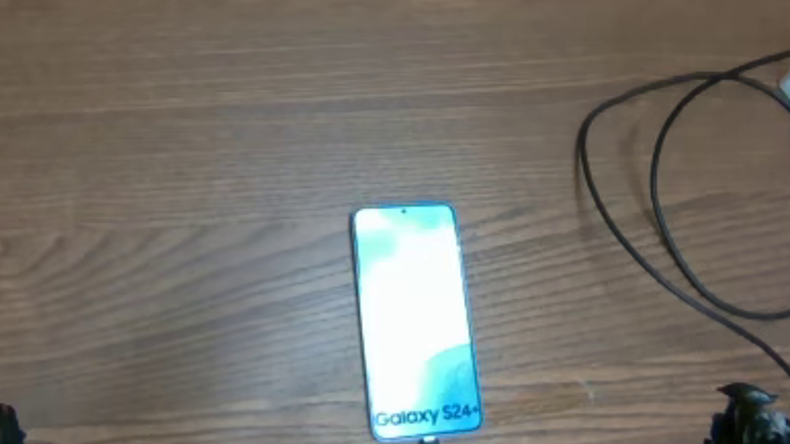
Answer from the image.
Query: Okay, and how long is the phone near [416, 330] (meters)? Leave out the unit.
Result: 0.156
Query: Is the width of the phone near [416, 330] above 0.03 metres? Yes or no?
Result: yes
